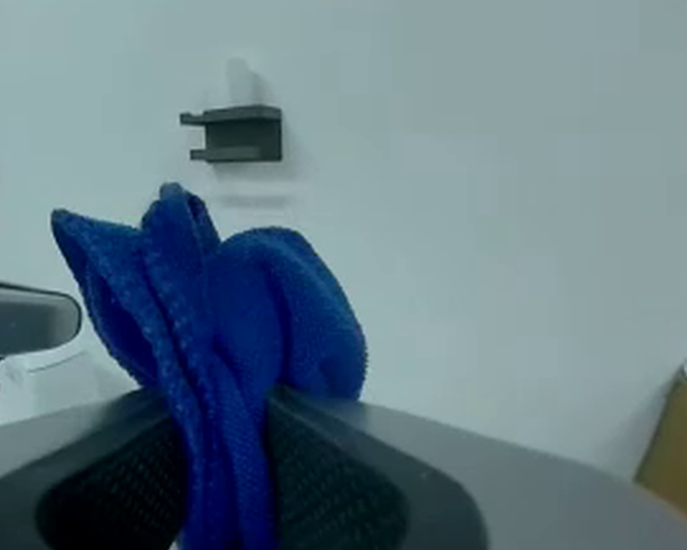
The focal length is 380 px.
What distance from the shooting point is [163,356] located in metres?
0.086

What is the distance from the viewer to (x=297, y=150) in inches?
25.72

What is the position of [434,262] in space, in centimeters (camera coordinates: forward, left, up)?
(65.3, -15.1, 1.9)

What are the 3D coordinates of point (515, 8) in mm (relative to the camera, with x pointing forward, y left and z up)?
(506, -287, 388)

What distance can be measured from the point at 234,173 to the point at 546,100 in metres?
0.549

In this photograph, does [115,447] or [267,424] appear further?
[267,424]

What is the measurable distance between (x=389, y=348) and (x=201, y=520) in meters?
0.634

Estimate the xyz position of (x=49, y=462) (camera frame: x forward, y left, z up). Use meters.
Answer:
(0.055, 0.051, -0.038)

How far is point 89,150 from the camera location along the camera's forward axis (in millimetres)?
764

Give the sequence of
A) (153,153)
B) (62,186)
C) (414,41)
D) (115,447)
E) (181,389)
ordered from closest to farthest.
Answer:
(115,447), (181,389), (414,41), (153,153), (62,186)

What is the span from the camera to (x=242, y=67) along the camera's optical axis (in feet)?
1.915

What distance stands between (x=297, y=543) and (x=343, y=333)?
5.9cm

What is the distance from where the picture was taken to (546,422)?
2.229ft

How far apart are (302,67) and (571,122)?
443 mm

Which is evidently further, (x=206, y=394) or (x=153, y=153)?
(x=153, y=153)

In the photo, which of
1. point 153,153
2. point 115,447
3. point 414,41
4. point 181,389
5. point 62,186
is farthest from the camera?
point 62,186

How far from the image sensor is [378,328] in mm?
710

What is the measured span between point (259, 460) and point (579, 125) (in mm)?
641

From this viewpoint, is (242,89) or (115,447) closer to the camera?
(115,447)

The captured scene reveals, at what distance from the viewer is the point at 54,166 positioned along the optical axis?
0.808 m

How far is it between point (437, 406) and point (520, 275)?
27.8 centimetres

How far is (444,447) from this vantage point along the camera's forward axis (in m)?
0.079

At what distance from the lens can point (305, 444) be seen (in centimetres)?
8.8
